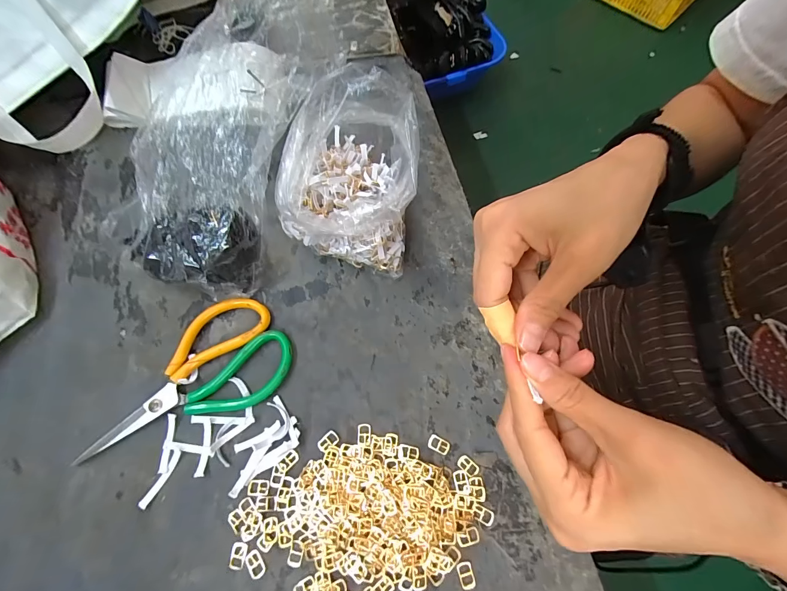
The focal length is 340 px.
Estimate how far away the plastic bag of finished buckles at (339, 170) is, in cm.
33.3
